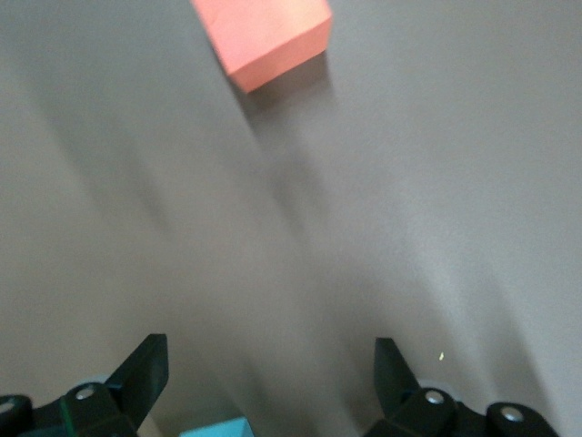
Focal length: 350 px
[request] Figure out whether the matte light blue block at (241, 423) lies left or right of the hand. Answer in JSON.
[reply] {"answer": "left"}
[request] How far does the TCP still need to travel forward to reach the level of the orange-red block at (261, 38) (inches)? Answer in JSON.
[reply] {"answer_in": 1.0}
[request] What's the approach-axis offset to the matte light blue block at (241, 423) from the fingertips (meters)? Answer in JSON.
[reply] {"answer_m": 0.104}
